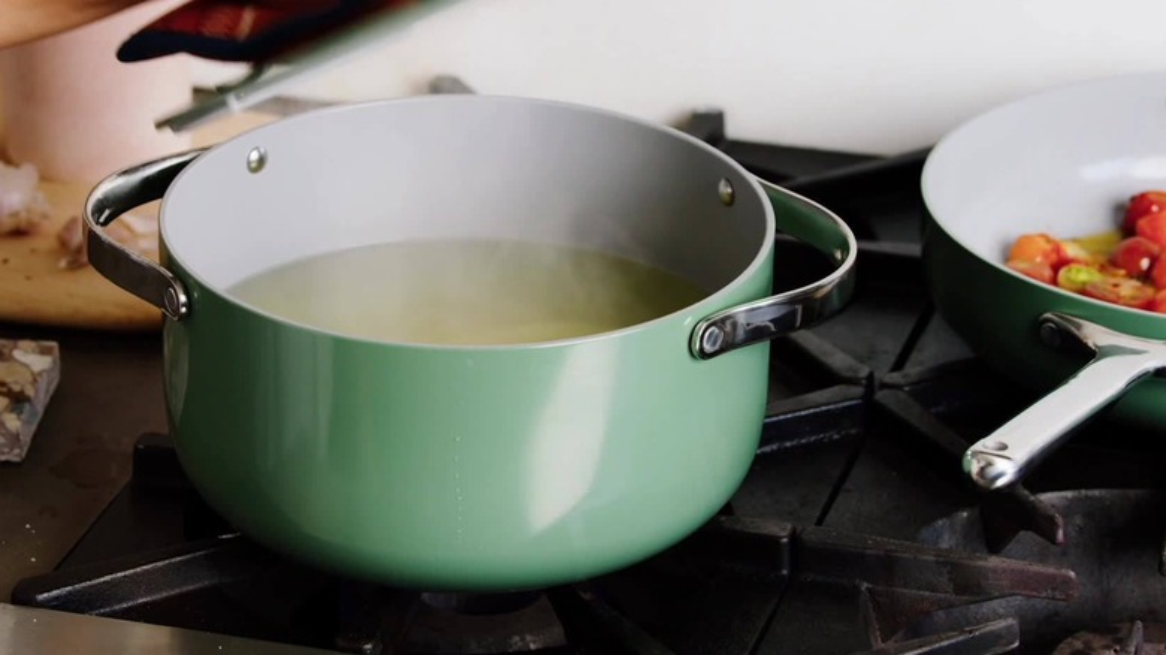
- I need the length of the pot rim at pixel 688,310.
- 272 millimetres
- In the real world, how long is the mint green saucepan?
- 330 millimetres
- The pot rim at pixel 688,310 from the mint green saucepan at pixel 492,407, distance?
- 97 millimetres
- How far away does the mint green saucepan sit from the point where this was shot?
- 937 millimetres
